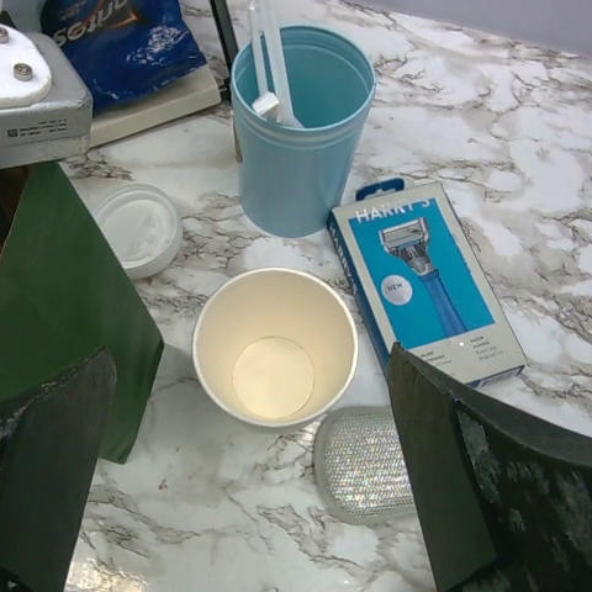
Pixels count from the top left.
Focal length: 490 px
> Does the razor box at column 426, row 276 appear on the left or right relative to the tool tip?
Right.
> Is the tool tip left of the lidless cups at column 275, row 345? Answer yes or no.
Yes.
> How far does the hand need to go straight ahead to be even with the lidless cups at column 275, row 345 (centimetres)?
12.7 cm.
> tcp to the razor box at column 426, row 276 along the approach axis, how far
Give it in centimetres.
21.6 cm.
